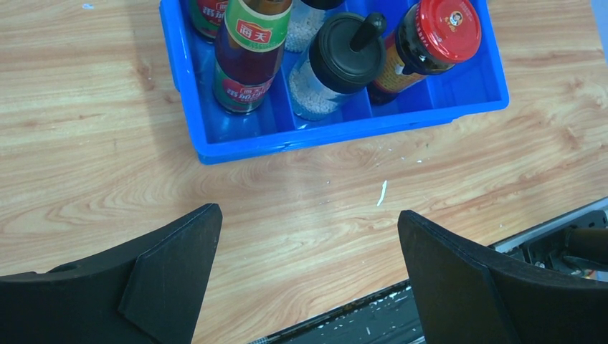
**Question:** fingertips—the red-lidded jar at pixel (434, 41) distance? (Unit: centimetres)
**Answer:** From the fingertips, the distance to the red-lidded jar at pixel (434, 41) comes to 19.0 centimeters.

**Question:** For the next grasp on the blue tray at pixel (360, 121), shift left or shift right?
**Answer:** In this image, the blue tray at pixel (360, 121) sits on the gripper's right.

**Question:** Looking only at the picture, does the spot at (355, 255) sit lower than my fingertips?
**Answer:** Yes.

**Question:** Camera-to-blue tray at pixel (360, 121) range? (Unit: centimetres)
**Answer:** From where the picture was taken, the blue tray at pixel (360, 121) is about 27.8 centimeters away.

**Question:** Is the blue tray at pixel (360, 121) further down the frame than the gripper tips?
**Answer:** No.

